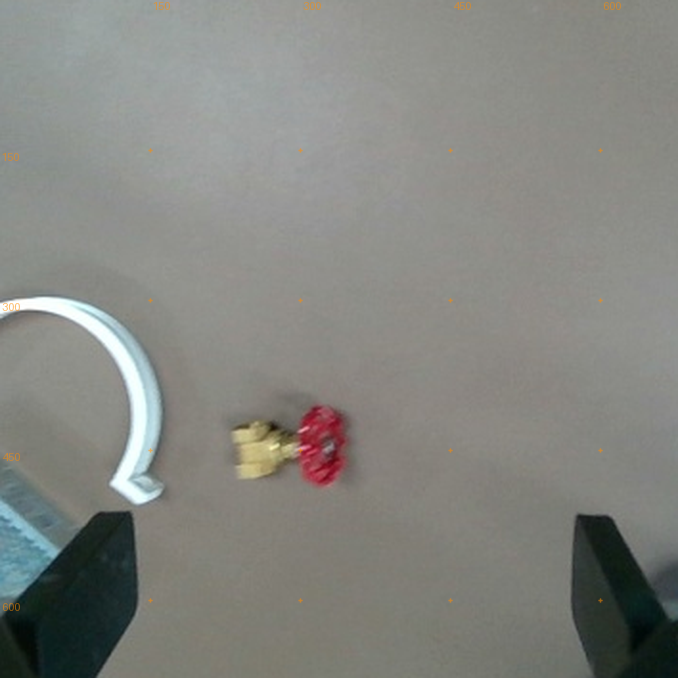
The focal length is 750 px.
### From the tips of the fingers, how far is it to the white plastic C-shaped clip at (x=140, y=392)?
37.7 cm

